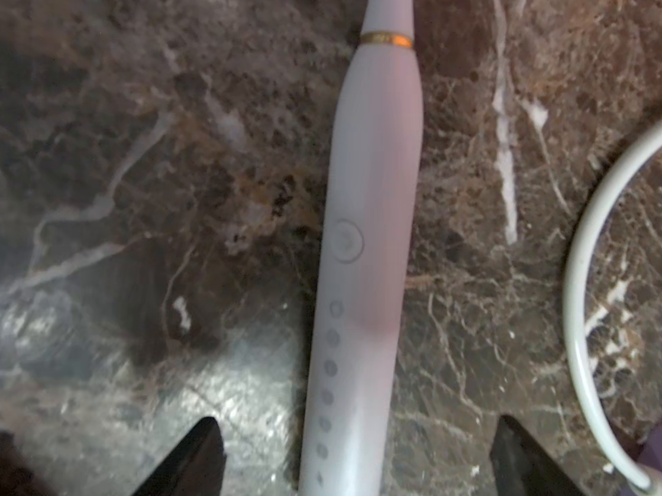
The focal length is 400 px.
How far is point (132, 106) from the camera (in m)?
0.099
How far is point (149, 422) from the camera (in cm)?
11.3
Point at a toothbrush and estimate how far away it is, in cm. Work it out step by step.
Location: (378, 125)
Opposite edges: (325, 215), (411, 223)
Size in the image = sqrt((411 - 325)^2 + (223 - 215)^2) = 86 px
Physical size: about 2.3 cm
Depth = focal length * physical size / size in the image = 400 * 2.3 / 86 = 10.7 cm
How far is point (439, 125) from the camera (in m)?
0.124
